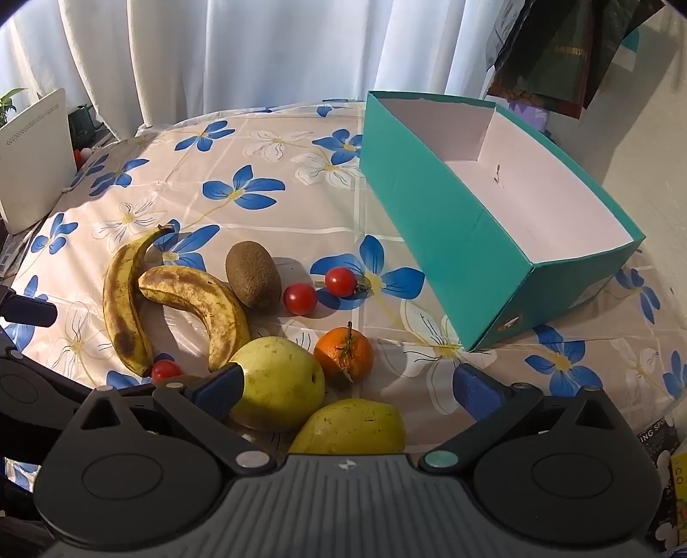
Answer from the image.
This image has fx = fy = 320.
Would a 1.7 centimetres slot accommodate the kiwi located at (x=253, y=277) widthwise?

no

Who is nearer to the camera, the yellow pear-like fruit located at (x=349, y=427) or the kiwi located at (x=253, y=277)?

the yellow pear-like fruit

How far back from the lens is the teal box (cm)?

about 23.7 centimetres

